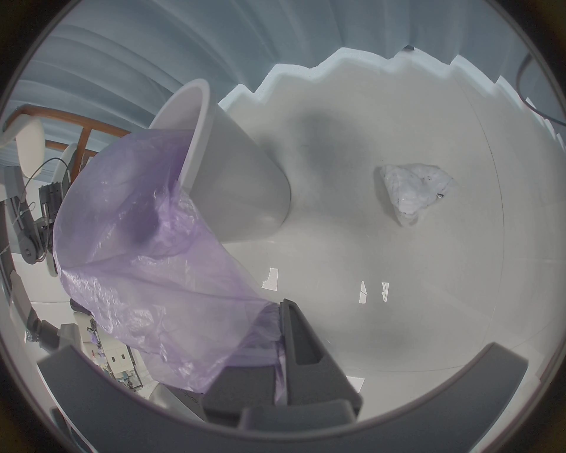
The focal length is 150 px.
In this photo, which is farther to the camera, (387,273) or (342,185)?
(342,185)

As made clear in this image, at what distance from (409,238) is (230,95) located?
0.692 meters

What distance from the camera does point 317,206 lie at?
0.296 metres

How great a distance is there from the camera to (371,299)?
23.7 centimetres

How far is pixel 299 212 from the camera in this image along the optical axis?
311 mm

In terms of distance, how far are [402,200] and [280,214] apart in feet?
0.673

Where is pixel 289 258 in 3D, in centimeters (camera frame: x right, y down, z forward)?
(1.4, 6.2, 31.2)

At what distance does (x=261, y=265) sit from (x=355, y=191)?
24.9cm

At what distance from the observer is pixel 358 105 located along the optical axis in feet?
0.880

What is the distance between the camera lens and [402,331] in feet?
0.661

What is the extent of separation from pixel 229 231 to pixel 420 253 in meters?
0.313

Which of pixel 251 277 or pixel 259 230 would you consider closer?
pixel 259 230

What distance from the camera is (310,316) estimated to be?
28.0 centimetres

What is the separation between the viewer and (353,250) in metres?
0.261

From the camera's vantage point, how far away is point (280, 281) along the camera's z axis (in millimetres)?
315

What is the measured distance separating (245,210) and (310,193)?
0.526ft

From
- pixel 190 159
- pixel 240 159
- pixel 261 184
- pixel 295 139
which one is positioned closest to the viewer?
pixel 190 159

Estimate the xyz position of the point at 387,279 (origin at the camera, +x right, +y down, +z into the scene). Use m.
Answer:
(0.184, 0.090, 0.230)

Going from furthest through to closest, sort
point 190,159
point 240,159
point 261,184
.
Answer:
point 261,184 > point 240,159 > point 190,159

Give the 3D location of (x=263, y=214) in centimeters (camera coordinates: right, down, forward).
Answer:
(-3.0, -2.1, 23.4)

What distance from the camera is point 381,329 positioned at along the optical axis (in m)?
0.220

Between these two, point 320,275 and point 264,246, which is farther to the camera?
point 264,246

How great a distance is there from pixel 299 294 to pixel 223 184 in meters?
0.253
